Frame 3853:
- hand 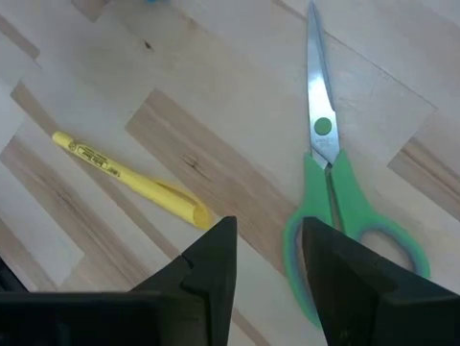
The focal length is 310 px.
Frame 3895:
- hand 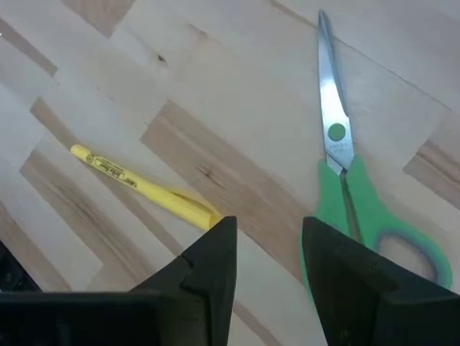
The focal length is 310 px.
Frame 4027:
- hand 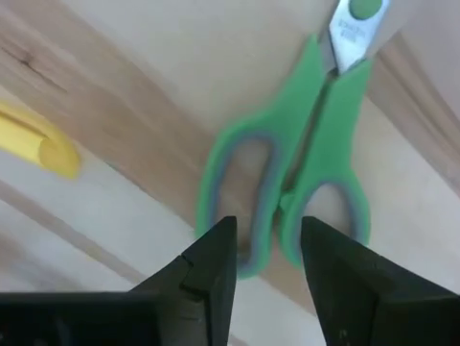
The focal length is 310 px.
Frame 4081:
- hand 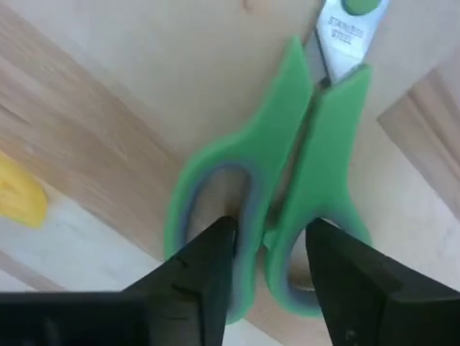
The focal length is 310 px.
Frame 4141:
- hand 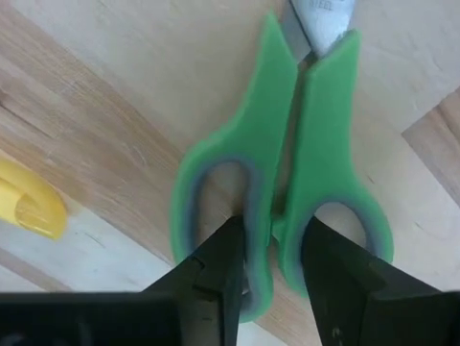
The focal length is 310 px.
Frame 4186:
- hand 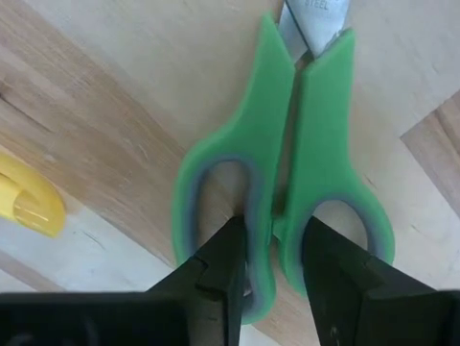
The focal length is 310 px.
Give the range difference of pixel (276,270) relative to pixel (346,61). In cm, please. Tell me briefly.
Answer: Relative to pixel (346,61), pixel (276,270) is further back by 3.4 cm.
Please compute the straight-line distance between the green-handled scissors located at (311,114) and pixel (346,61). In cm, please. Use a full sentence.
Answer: The direct distance between the green-handled scissors located at (311,114) and pixel (346,61) works out to 1.6 cm.
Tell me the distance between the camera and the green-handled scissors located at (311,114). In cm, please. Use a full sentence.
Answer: Measured from the camera, the green-handled scissors located at (311,114) are 8.4 cm away.
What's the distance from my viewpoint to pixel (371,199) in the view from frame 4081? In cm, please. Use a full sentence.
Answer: The estimated depth of pixel (371,199) in the view from frame 4081 from the camera is 11.1 cm.
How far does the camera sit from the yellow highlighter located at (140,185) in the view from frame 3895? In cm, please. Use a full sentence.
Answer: From where the picture was taken, the yellow highlighter located at (140,185) in the view from frame 3895 is about 21.9 cm away.
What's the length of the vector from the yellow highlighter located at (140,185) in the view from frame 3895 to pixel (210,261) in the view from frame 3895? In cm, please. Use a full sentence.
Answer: The segment joining the yellow highlighter located at (140,185) in the view from frame 3895 and pixel (210,261) in the view from frame 3895 has a length of 15.9 cm.
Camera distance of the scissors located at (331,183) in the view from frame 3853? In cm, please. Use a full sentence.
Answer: Measured from the camera, the scissors located at (331,183) in the view from frame 3853 is 18.6 cm away.
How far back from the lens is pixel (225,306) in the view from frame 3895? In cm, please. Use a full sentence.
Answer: Pixel (225,306) in the view from frame 3895 has a depth from the camera of 8.0 cm.
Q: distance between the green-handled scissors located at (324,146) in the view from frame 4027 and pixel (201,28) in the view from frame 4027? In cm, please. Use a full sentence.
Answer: The distance of the green-handled scissors located at (324,146) in the view from frame 4027 from pixel (201,28) in the view from frame 4027 is about 6.5 cm.
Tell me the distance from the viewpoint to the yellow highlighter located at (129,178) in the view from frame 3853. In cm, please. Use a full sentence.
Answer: The yellow highlighter located at (129,178) in the view from frame 3853 is at a depth of 21.3 cm.
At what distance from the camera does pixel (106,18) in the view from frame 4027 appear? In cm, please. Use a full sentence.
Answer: Pixel (106,18) in the view from frame 4027 sits 11.1 cm from the camera.
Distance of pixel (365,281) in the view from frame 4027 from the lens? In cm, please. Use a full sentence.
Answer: The range from the camera to pixel (365,281) in the view from frame 4027 is 6.3 cm.
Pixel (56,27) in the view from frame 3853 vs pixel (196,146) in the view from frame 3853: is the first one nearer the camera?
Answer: no
